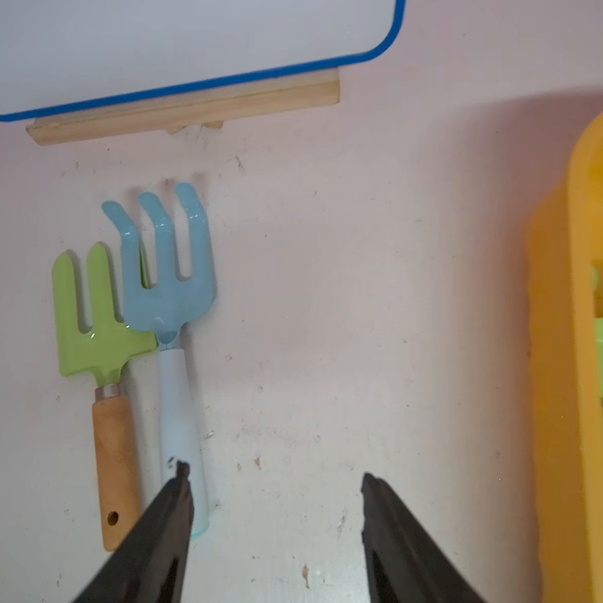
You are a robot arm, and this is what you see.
The horizontal and vertical correction to target the whiteboard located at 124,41 is 3.4 inches to the left and 4.9 inches up.
To be level with the green wooden-handled rake located at 97,330, the gripper must still advance 5.8 inches.
Compared with the jaws, the green wooden-handled rake located at 97,330 is off to the left.
Projected onto the approach axis, the distance from the fingertips to the blue rake located at 168,300 comes to 6.0 inches.
The approach depth from the fingertips to the whiteboard is about 7.3 inches.
